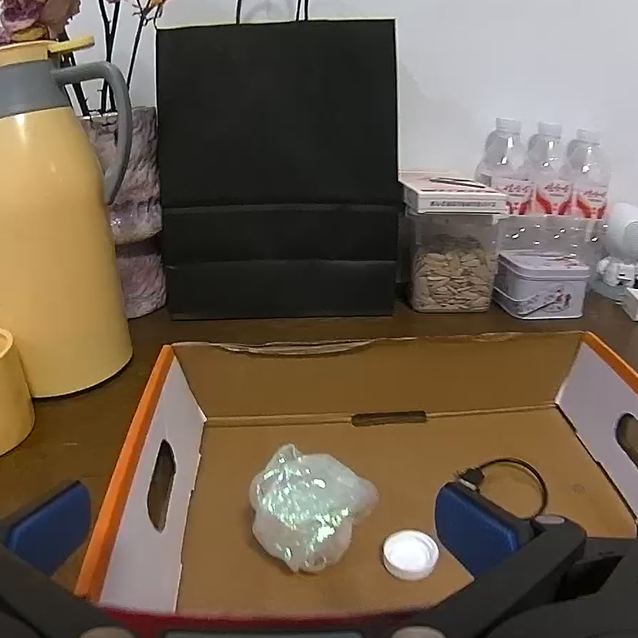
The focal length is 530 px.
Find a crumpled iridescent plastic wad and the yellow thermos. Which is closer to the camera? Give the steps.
Crumpled iridescent plastic wad: at (305, 505), depth: about 25.1 cm
Yellow thermos: at (35, 253), depth: about 39.6 cm
Comparison: 25.1 < 39.6
Answer: crumpled iridescent plastic wad
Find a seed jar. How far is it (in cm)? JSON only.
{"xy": [452, 260], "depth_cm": 54.7}
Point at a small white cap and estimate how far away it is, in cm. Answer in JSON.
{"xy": [409, 555], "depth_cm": 26.6}
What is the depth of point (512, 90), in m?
0.557
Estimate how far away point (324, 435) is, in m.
0.383
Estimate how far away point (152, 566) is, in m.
0.242
